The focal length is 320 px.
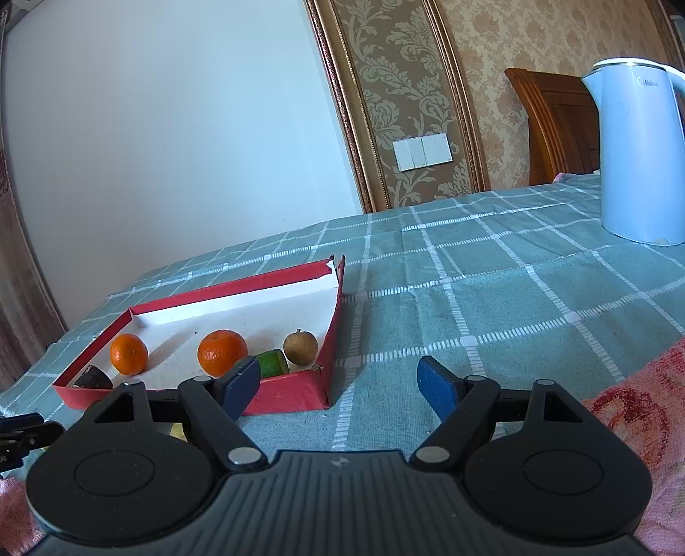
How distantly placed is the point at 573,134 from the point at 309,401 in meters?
1.214

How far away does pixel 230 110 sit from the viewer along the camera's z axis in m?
0.806

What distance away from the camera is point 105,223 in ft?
2.776

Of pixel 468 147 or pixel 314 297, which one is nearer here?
pixel 314 297

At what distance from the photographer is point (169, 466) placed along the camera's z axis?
4.8 cm

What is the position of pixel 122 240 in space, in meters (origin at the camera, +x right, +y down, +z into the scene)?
(-0.715, -0.149, 0.877)

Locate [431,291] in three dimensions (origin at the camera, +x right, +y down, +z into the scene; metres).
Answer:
(0.089, 0.005, 0.301)

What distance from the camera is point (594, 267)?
0.819 feet

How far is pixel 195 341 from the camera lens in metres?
0.323

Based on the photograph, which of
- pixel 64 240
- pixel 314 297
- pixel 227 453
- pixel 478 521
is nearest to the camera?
pixel 478 521

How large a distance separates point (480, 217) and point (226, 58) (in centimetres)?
85.1

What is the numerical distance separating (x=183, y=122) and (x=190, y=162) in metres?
0.134

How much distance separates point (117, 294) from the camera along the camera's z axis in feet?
2.108

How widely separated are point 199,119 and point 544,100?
3.684 feet

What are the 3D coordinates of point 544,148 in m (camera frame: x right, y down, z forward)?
(0.663, -0.443, 0.810)

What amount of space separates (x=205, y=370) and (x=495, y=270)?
294 millimetres

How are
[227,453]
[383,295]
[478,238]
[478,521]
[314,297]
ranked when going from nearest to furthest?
[478,521] < [227,453] < [383,295] < [314,297] < [478,238]

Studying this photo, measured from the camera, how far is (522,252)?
0.325m

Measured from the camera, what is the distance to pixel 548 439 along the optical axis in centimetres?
5.4

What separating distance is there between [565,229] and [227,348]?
43.1cm

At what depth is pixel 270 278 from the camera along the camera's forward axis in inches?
14.43

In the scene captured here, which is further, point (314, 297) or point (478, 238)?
point (478, 238)

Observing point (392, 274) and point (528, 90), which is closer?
point (392, 274)
